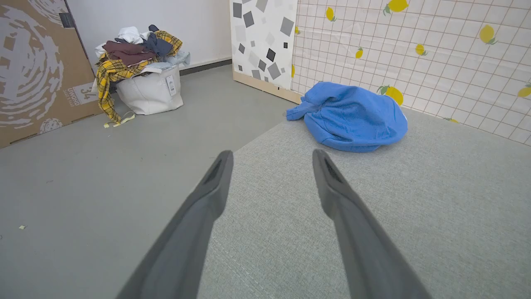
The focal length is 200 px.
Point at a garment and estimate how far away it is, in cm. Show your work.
Position in the image: (352, 118)
Opposite edges: (300, 104), (404, 135)
Span in pixels = √((404 - 300)² + (135 - 104)²) = 109 px
Physical span ≈ 18.0 cm
Distance from the camera = focal length × physical span / span in pixels = 200 × 18.0 / 109 = 33.0 cm
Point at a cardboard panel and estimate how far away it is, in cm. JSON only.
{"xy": [37, 70], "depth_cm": 91.3}
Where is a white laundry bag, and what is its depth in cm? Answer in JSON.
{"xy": [149, 89], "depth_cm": 112.3}
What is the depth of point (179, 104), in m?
1.306
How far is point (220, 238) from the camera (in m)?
0.234
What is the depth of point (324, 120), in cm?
34.4
